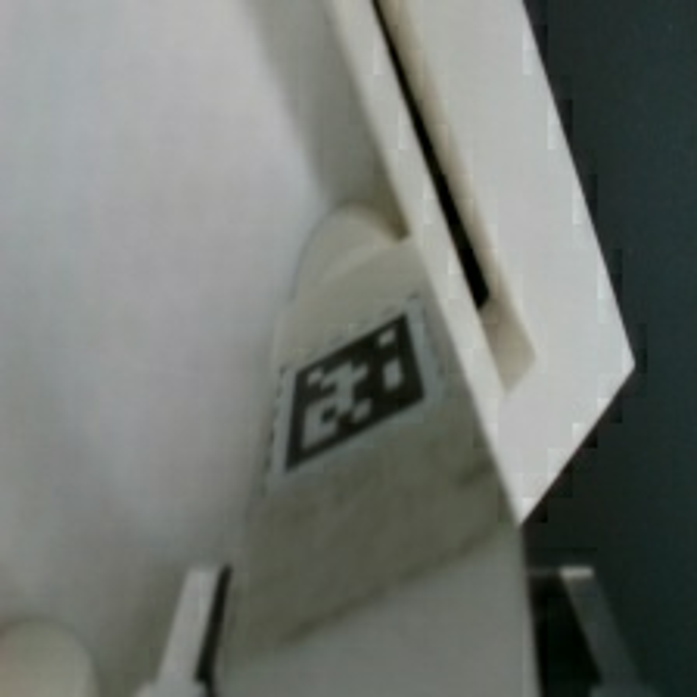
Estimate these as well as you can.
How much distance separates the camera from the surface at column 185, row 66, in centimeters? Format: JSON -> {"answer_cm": 12.4}
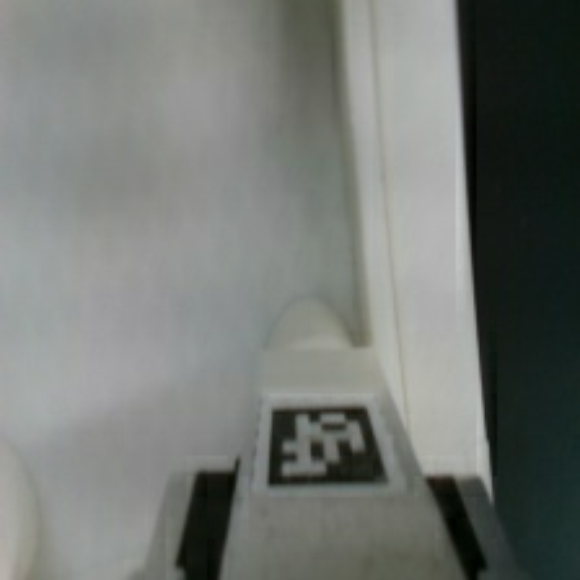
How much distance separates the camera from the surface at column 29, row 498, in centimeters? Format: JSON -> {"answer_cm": 14.3}
